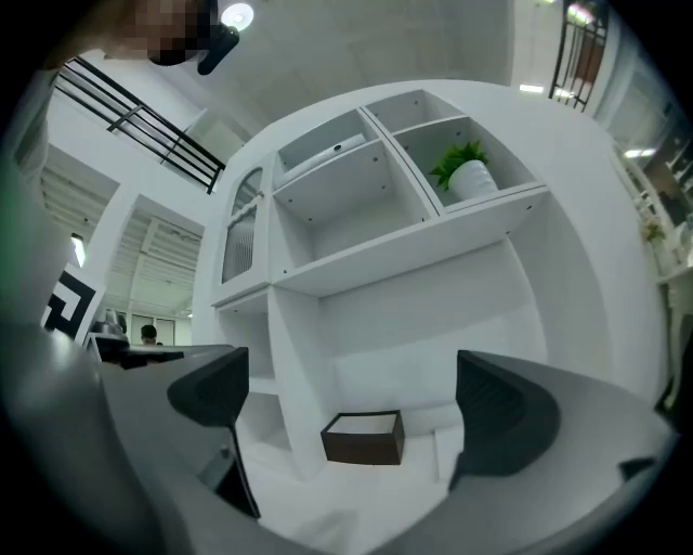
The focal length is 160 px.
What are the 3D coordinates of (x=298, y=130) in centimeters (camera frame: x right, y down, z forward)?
(-42.3, -123.8, 109.4)

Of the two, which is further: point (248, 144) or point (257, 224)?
point (248, 144)

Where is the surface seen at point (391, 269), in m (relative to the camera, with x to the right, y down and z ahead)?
(0.122, -0.017, 0.449)

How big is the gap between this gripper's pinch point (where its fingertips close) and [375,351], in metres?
0.42

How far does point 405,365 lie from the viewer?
431 millimetres

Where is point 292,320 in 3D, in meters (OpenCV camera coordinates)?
(-0.147, 0.120, 0.416)

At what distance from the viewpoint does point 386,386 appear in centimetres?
43.3

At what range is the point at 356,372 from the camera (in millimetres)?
477

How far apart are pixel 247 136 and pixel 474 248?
13.860 ft

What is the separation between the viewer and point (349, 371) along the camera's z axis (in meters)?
0.49

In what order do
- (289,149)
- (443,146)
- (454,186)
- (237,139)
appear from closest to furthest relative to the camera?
(454,186)
(443,146)
(289,149)
(237,139)

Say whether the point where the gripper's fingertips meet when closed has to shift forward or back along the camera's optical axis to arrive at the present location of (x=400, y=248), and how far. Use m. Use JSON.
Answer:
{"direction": "forward", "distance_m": 0.234}

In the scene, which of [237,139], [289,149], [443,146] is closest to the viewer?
[443,146]

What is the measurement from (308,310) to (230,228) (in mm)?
445

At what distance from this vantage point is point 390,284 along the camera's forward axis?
51.2cm

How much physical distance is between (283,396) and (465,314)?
20.19 inches

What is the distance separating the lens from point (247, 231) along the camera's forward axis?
478 mm

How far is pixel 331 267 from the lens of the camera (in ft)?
1.18

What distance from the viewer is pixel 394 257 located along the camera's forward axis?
0.38m

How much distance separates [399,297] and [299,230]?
0.43 metres

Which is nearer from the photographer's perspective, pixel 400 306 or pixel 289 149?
pixel 400 306

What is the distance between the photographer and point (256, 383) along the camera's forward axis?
1.236ft

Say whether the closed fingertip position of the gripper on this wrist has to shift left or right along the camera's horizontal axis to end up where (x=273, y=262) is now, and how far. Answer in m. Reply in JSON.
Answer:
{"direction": "left", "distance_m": 0.191}

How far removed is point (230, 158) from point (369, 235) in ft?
9.28

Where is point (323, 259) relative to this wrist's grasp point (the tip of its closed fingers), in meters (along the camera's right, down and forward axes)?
(-0.045, -0.087, 0.233)

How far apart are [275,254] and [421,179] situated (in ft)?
1.34
